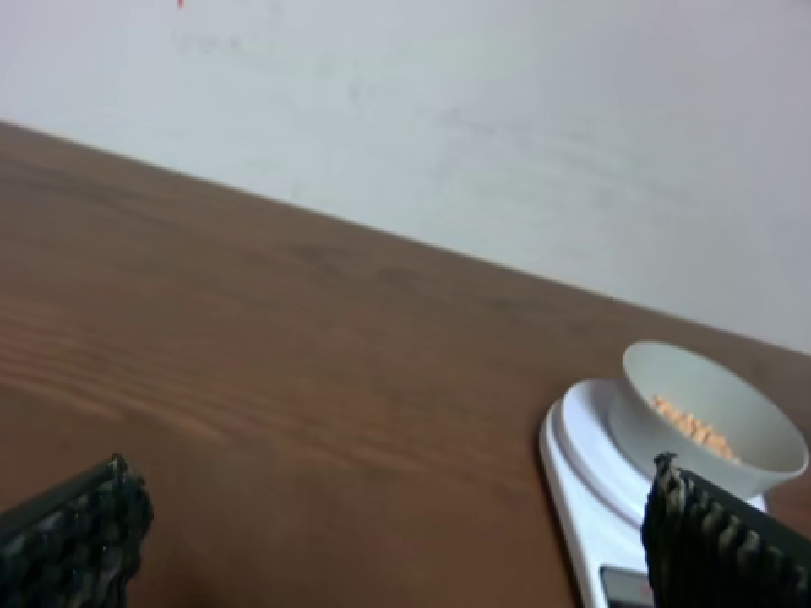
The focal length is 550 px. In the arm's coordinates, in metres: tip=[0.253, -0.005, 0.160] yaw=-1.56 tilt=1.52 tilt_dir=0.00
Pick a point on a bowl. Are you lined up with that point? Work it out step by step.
Bowl: at (673, 374)
Spot straight below the gripper: below the image
Error right in the image ≈ 0.234 m
Error up in the image ≈ 0.254 m
Image right, in the arm's axes = (cos(yaw), sin(yaw)) = (cos(-1.56), sin(-1.56)) = (0.011, -1.000)
Image up, in the arm's axes = (-sin(yaw), cos(yaw)) = (1.000, 0.011)
Move = error right × image right + error up × image up = 0.234 × (0.011, -1.000) + 0.254 × (1.000, 0.011) = (0.257, -0.231) m
New position = tip + move = (0.253, -0.005) + (0.257, -0.231) = (0.510, -0.236) m
Length of the move = √(0.257² + (-0.231)²) = 0.346 m
Lined up (within 0.02 m)? 0.346 ≥ 0.02, so no
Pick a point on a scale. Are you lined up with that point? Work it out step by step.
Scale: at (602, 487)
Spot straight below the gripper: below the image
Error right in the image ≈ 0.164 m
Error up in the image ≈ 0.161 m
Image right, in the arm's axes = (cos(yaw), sin(yaw)) = (cos(-1.56), sin(-1.56)) = (0.011, -1.000)
Image up, in the arm's axes = (-sin(yaw), cos(yaw)) = (1.000, 0.011)
Move = error right × image right + error up × image up = 0.164 × (0.011, -1.000) + 0.161 × (1.000, 0.011) = (0.163, -0.162) m
New position = tip + move = (0.253, -0.005) + (0.163, -0.162) = (0.416, -0.167) m
Length of the move = √(0.163² + (-0.162)²) = 0.230 m
Lined up (within 0.02 m)? 0.230 ≥ 0.02, so no
